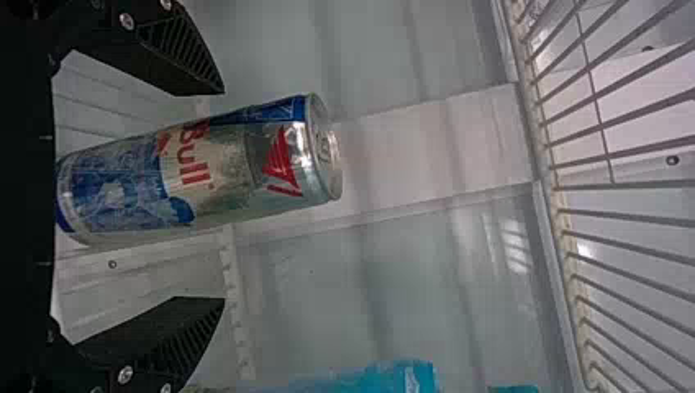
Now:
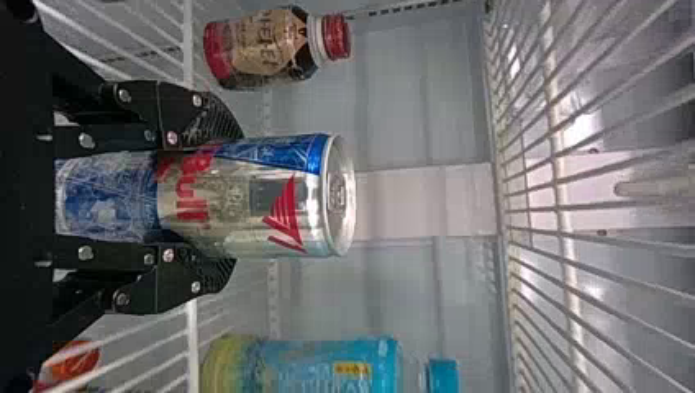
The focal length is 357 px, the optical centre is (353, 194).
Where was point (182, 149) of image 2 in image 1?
moved
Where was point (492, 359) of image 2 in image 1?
[546, 353]
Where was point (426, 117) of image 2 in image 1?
[413, 36]
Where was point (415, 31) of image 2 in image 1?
out of view
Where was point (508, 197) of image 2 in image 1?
[546, 125]
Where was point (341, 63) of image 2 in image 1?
out of view
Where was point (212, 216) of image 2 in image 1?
moved
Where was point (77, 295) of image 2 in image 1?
on the gripper
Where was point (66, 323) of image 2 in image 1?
on the gripper
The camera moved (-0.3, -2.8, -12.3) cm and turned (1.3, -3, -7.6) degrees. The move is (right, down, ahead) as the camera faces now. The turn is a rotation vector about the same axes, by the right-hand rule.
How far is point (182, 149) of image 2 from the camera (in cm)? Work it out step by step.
Same point in image 1: it moved, so can't triangulate
Depth ~ 14.5 cm
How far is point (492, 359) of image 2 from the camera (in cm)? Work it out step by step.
Same point in image 1: (546, 353)
Lens distortion: small
Corrected for the turn = (546, 353) rotated by (-1.3, 3, 7.6) degrees = (549, 394)
Shift in x = 549 - 492 = 57 px
Pixels from centre = 549 - 353 = 196 px
Depth = (focal length * move right - pixels from centre * move ahead) / shift = (357 * (-0.3) - 196 * (-12.3)) / 57 = (-107.1 - (-2410.8)) / 57 = 2303.7 / 57 = 40.4 cm
